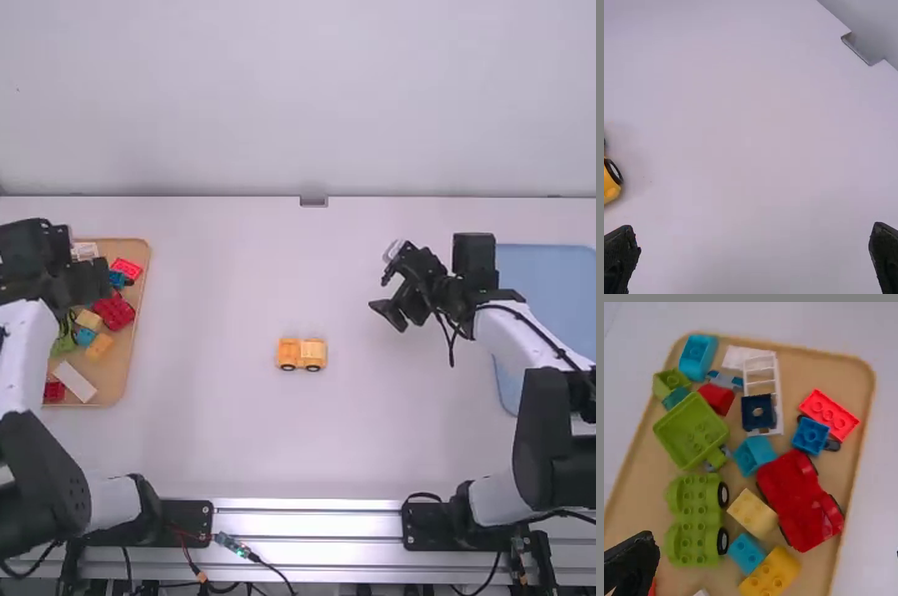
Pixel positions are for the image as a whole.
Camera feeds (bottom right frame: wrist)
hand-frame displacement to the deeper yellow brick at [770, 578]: Left 0.01 m; down 0.14 m; forward 0.09 m.
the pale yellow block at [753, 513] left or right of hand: Left.
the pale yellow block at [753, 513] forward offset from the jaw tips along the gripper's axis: 0.13 m.
